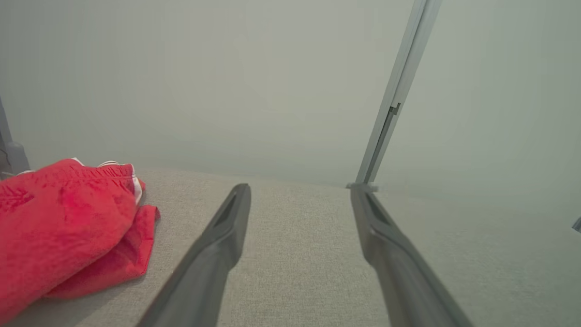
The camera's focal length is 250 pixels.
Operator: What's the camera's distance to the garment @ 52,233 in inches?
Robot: 6.9in.
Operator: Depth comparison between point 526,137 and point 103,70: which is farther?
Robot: Point 526,137.
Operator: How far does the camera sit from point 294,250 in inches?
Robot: 11.6in.
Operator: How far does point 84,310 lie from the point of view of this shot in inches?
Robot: 7.8in.
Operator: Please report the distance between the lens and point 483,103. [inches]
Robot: 28.4in.
